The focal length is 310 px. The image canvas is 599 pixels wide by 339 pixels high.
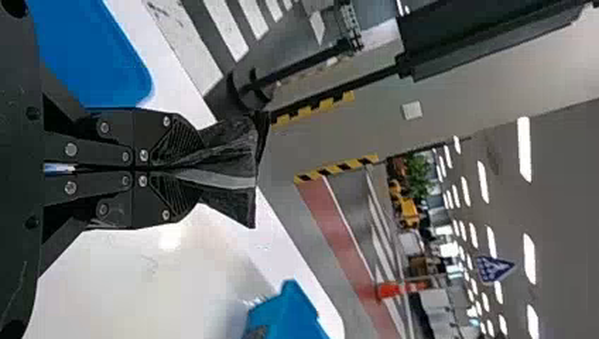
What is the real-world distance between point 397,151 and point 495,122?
0.727 metres

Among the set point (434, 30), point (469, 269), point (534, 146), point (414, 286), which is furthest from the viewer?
point (469, 269)

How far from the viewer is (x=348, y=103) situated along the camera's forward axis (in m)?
2.338

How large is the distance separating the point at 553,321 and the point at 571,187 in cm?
273.7

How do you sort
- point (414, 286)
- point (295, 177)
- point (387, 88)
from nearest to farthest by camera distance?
point (387, 88) → point (295, 177) → point (414, 286)

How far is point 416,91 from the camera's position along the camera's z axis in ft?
7.287

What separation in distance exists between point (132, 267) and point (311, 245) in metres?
2.770

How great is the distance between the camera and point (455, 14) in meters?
1.351

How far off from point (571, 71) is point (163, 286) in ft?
8.809

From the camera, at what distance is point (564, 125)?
11.832 feet

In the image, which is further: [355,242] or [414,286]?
[414,286]

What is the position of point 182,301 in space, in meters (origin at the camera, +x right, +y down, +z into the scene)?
(-0.136, 0.155, 0.353)

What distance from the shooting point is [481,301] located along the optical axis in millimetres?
7688

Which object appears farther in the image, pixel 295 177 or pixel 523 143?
pixel 523 143

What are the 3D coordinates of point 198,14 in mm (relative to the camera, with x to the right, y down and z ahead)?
(-691, -1049, 2071)

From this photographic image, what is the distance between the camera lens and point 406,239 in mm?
8488

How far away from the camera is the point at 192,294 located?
14.59 inches

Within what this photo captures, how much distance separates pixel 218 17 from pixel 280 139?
1.045 meters

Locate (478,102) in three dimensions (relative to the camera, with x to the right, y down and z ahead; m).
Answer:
(1.296, -0.480, 2.207)

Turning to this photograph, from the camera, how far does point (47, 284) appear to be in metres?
0.240

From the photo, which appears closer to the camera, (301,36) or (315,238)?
(315,238)

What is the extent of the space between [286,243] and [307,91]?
210.7 cm

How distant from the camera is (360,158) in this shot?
8.495 feet
